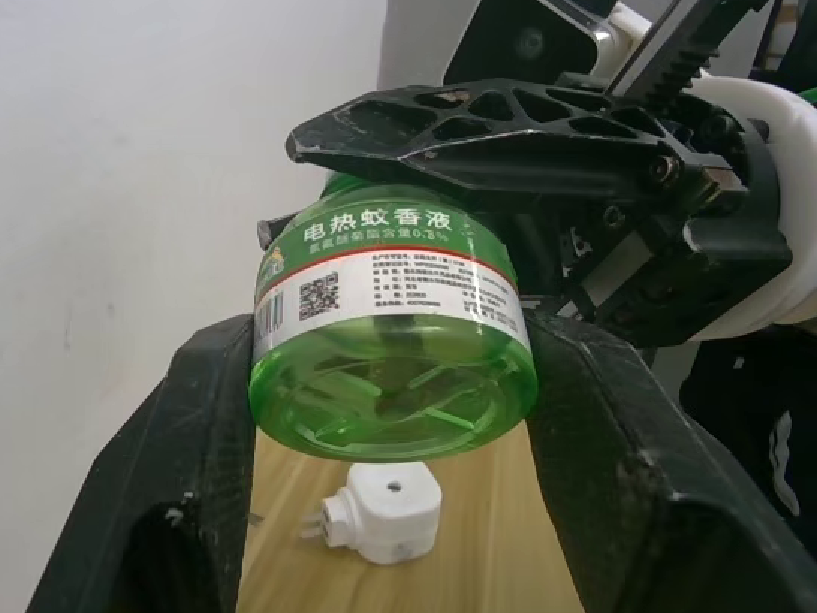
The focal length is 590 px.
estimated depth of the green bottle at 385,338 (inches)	3
